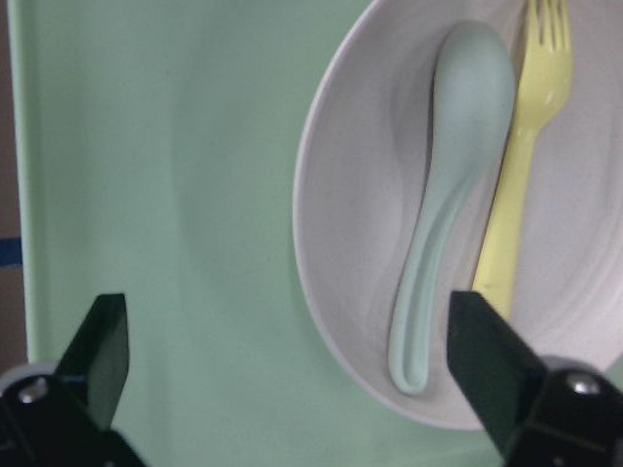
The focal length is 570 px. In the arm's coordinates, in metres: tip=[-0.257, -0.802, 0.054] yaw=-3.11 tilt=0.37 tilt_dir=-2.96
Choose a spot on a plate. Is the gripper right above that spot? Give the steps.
Plate: pixel (363, 155)
Going straight down, the gripper lands at: (229, 260)
Offset right in the picture ≈ 0.049 m
Offset up in the picture ≈ 0.037 m
Picture right, in the arm's axes = (cos(yaw), sin(yaw)) = (cos(-3.11), sin(-3.11)) = (-1.000, -0.032)
Picture up, in the arm's axes = (-sin(yaw), cos(yaw)) = (0.032, -1.000)
Move = offset right × picture right + offset up × picture up = 0.049 × (-1.000, -0.032) + 0.037 × (0.032, -1.000) = (-0.048, -0.039) m
Goal = tip + move = (-0.257, -0.802) + (-0.048, -0.039) = (-0.305, -0.841) m
Distance to move = √((-0.048)² + (-0.039)²) = 0.062 m
Lined up (within 0.02 m)? 0.062 ≥ 0.02, so no
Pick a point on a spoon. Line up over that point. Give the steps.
Spoon: pixel (473, 94)
Going straight down, the gripper lands at: (229, 260)
Offset right in the picture ≈ 0.088 m
Offset up in the picture ≈ 0.059 m
Picture right, in the arm's axes = (cos(yaw), sin(yaw)) = (cos(-3.11), sin(-3.11)) = (-1.000, -0.032)
Picture up, in the arm's axes = (-sin(yaw), cos(yaw)) = (0.032, -1.000)
Move = offset right × picture right + offset up × picture up = 0.088 × (-1.000, -0.032) + 0.059 × (0.032, -1.000) = (-0.086, -0.062) m
Goal = tip + move = (-0.257, -0.802) + (-0.086, -0.062) = (-0.343, -0.864) m
Distance to move = √((-0.086)² + (-0.062)²) = 0.106 m
Lined up before moving (within 0.02 m)? 0.106 ≥ 0.02, so no
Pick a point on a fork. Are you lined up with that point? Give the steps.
Fork: pixel (546, 74)
Going straight down, the gripper lands at: (229, 260)
Offset right in the picture ≈ 0.125 m
Offset up in the picture ≈ 0.066 m
Picture right, in the arm's axes = (cos(yaw), sin(yaw)) = (cos(-3.11), sin(-3.11)) = (-1.000, -0.032)
Picture up, in the arm's axes = (-sin(yaw), cos(yaw)) = (0.032, -1.000)
Move = offset right × picture right + offset up × picture up = 0.125 × (-1.000, -0.032) + 0.066 × (0.032, -1.000) = (-0.123, -0.070) m
Goal = tip + move = (-0.257, -0.802) + (-0.123, -0.070) = (-0.380, -0.872) m
Distance to move = √((-0.123)² + (-0.070)²) = 0.142 m
Lined up (within 0.02 m)? 0.142 ≥ 0.02, so no
